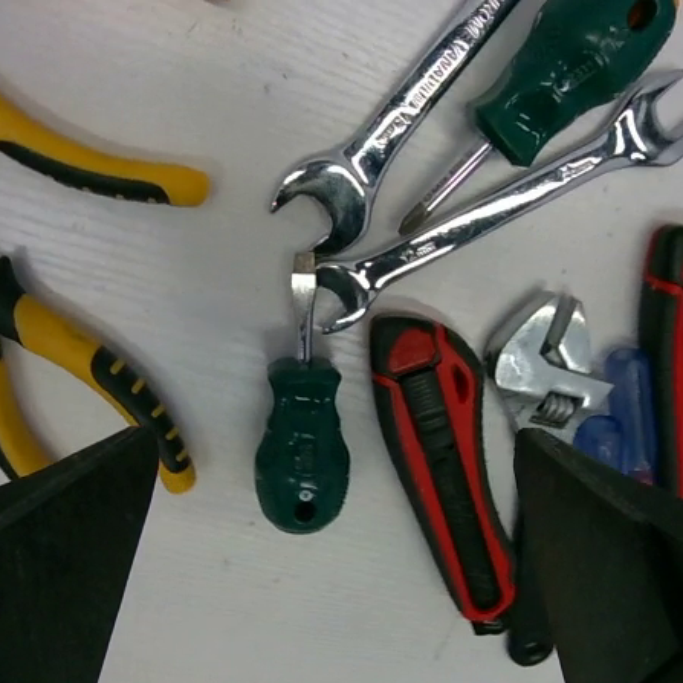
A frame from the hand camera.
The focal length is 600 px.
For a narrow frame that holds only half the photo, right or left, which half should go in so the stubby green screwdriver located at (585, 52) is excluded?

Left.

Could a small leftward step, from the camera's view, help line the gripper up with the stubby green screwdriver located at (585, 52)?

No.

